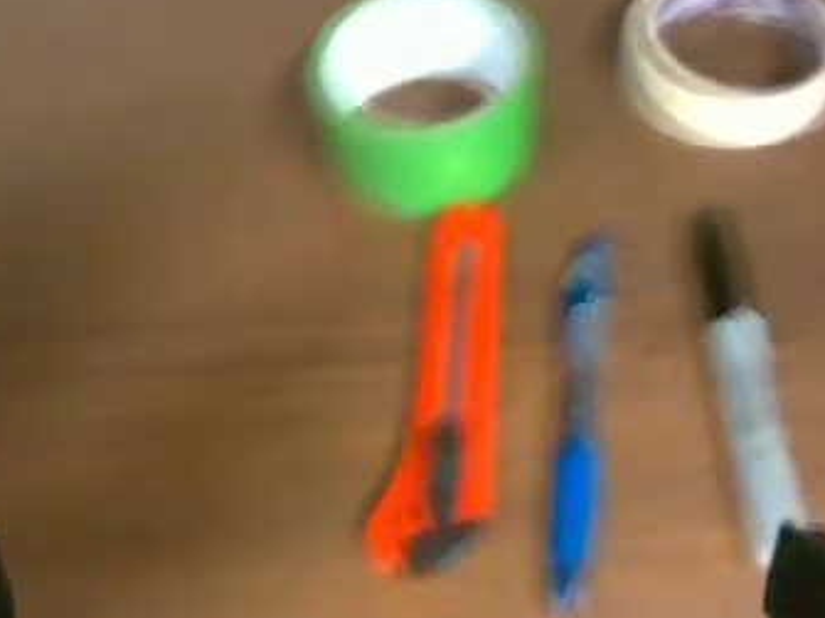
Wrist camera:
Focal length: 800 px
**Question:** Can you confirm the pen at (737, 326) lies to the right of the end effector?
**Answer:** Yes

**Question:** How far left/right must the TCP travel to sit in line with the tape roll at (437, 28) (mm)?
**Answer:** Right by 17 millimetres

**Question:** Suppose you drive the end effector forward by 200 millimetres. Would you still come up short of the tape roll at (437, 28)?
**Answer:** Yes

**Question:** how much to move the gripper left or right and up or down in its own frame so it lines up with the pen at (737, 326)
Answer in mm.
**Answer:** Right by 126 millimetres and down by 71 millimetres

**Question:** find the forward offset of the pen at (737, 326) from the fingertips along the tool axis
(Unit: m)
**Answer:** Around 0.190 metres

